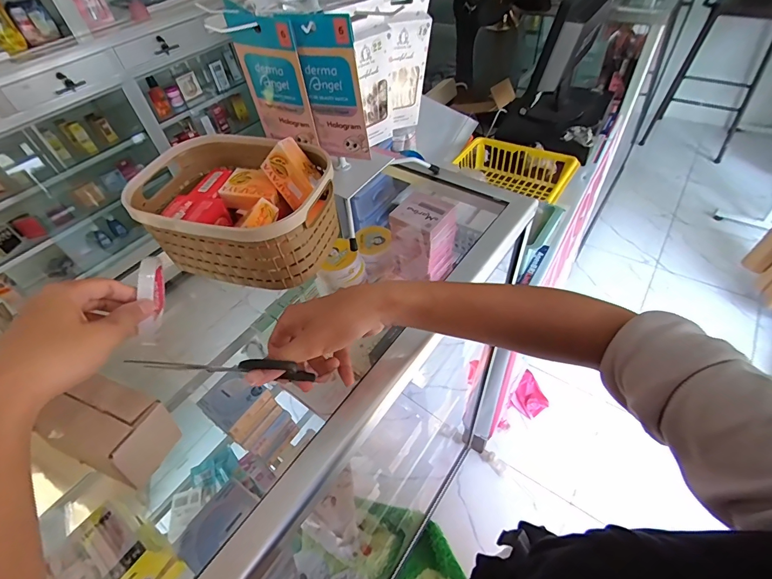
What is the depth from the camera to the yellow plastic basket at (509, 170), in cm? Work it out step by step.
Edge pixels: (464, 147), (569, 183)
Physical span across the line of sight ≈ 26.8 cm
Span in the image = √((569 − 464)² + (183 − 147)²) = 111 px
Focal length ≈ 390 px
Depth = focal length × physical span ÷ span in the image = 390 × 26.8 ÷ 111 = 94.2 cm
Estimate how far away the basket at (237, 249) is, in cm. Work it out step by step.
Edge pixels: (121, 203), (336, 203)
Physical span across the line of sight ≈ 25.3 cm
Span in the image = 336 − 121 = 215 px
Depth = focal length × physical span ÷ span in the image = 390 × 25.3 ÷ 215 = 45.9 cm
